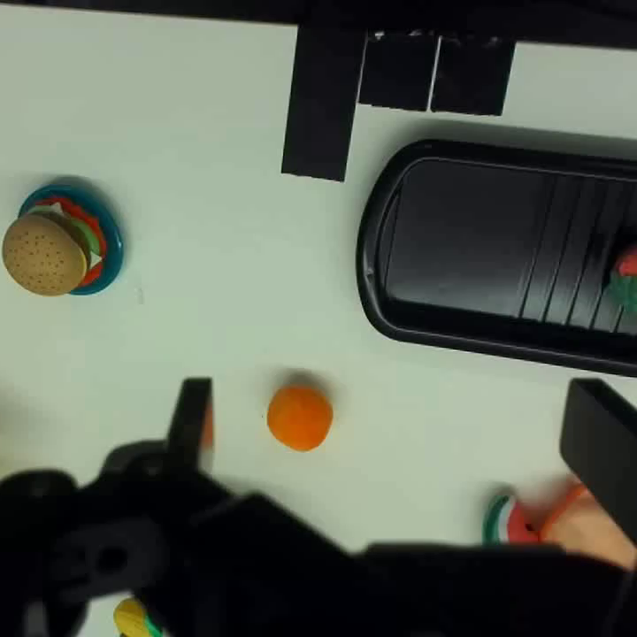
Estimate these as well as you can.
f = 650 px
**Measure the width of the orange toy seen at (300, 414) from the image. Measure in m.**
Close to 0.054 m.

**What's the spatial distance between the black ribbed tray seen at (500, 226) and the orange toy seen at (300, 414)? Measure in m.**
About 0.216 m.

